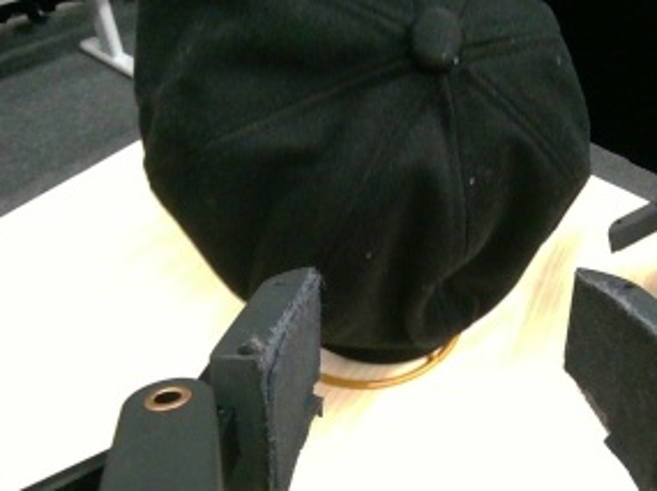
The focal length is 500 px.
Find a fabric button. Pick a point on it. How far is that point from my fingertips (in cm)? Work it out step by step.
Where the fingertips would meet: at (443, 307), depth ≈ 11.4 cm
Fabric button: at (436, 35), depth ≈ 16.3 cm
Ahead = object depth − fingertip depth = 16.3 − 11.4 = 4.9 cm
Right of the fingertips ≈ 0.2 cm
Down from the fingertips ≈ -8.5 cm
Distance = √(ahead² + right² + down²) = √(4.9² + 0.2² + (-8.5)²) = 9.8 cm
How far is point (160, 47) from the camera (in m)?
0.187
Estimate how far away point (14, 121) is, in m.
1.396
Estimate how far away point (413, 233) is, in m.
0.194
